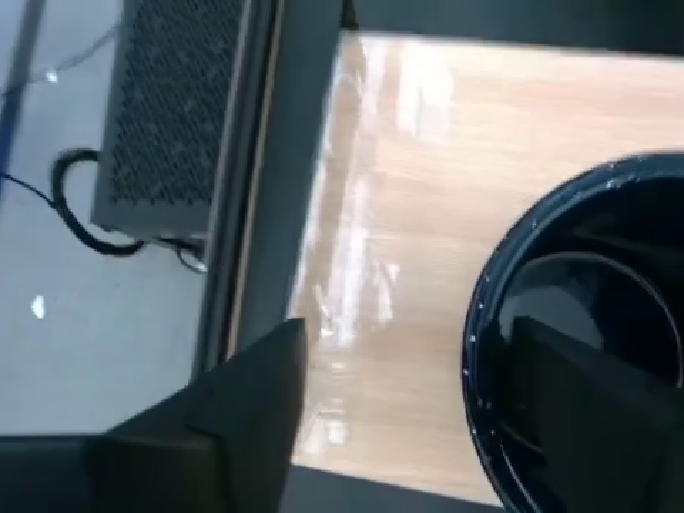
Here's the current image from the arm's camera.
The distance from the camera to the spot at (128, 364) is 1194 mm.
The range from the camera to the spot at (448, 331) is 183 mm.
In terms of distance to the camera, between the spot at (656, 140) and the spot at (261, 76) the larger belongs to the spot at (261, 76).
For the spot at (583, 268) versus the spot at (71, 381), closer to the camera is the spot at (583, 268).
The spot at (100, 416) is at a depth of 1191 mm.
